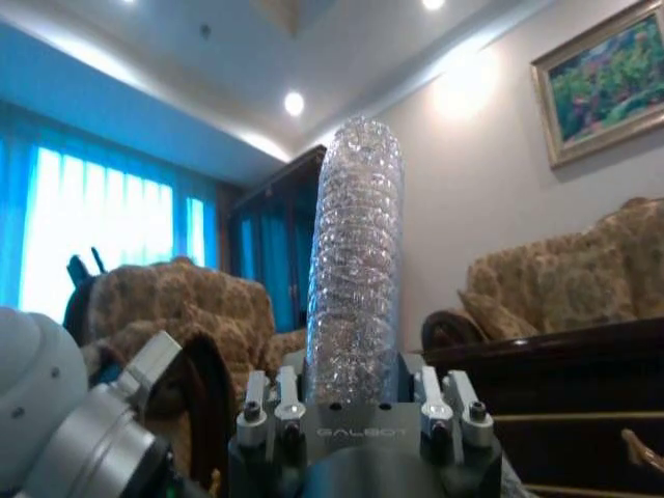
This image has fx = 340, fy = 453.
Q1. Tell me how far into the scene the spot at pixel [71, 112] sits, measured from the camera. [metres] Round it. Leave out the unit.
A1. 2.90

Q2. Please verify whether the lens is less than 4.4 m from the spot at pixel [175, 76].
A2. Yep

